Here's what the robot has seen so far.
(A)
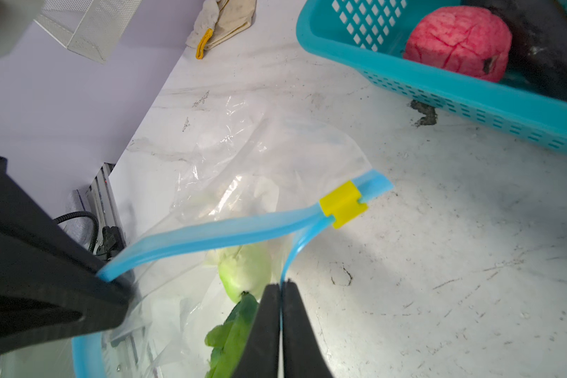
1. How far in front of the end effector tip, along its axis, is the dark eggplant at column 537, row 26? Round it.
about 12cm
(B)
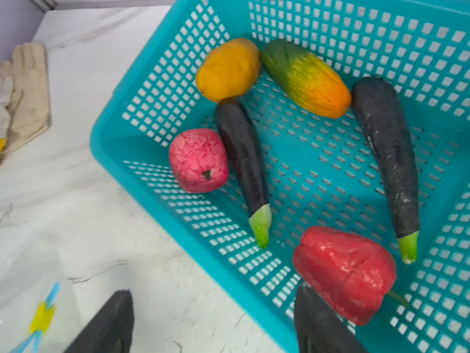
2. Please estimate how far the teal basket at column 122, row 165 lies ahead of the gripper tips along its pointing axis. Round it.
about 17cm
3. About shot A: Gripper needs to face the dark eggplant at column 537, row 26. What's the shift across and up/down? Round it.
right by 18cm and up by 9cm
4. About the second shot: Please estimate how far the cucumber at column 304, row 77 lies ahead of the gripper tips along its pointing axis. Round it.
about 22cm
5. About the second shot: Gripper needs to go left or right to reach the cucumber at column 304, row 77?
right
